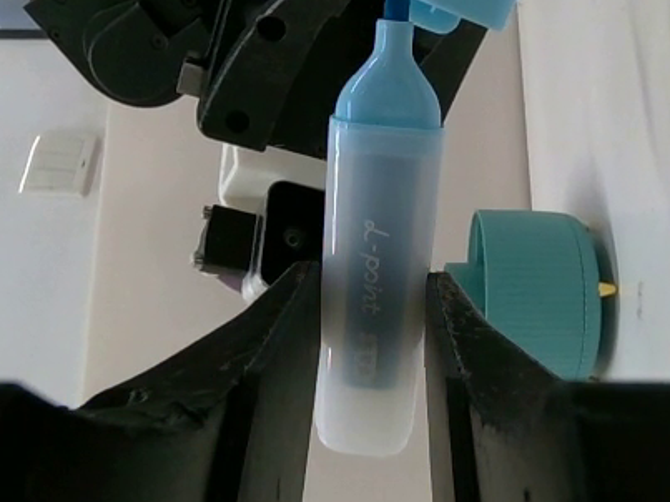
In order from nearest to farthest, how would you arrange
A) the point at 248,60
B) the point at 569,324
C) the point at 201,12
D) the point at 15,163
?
the point at 248,60 < the point at 201,12 < the point at 569,324 < the point at 15,163

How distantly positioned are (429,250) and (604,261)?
38.6 cm

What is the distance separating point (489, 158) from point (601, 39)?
0.323 meters

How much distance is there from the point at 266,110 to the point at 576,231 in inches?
13.75

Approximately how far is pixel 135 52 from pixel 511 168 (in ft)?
2.008

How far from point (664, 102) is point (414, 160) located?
0.304 m

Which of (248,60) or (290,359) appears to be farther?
(248,60)

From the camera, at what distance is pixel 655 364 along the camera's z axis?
38.1 cm

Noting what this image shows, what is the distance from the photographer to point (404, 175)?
5.17 inches

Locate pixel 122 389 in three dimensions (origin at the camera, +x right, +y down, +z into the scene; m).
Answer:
(-0.026, 0.017, 0.085)

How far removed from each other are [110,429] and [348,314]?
0.104 m

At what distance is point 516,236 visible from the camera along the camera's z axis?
47.2 cm

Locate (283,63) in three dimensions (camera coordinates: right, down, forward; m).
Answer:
(-0.014, -0.052, 0.179)

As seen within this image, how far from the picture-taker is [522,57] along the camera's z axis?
82.6 cm

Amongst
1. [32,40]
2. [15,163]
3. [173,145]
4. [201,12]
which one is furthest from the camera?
[32,40]

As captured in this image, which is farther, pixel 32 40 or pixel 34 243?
pixel 32 40

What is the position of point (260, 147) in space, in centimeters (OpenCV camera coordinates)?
(-2.2, -3.2, 20.0)

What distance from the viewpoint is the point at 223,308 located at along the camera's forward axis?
76.5 cm

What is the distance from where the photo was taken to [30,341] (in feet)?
2.732

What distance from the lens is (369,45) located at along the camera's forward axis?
19.8cm

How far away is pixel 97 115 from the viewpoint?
36.60 inches

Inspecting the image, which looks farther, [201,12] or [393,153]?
[201,12]

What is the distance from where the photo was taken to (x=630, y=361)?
0.424 m
